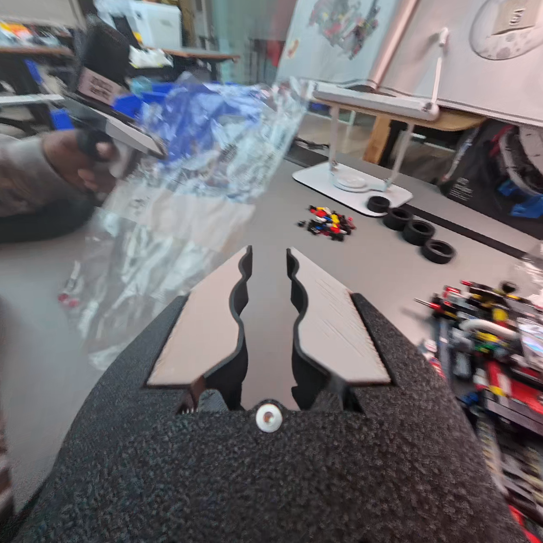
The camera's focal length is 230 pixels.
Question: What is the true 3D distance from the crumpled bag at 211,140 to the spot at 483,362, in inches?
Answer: Approx. 12.9 inches

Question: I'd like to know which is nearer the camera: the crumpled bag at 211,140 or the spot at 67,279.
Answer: The crumpled bag at 211,140

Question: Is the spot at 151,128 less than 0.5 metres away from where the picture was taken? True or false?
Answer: True

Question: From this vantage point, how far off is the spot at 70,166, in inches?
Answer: Approx. 11.7 inches

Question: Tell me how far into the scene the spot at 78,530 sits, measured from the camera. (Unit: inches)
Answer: Approx. 1.5 inches

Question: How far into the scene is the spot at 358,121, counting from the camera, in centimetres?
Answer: Approx. 386.0 centimetres

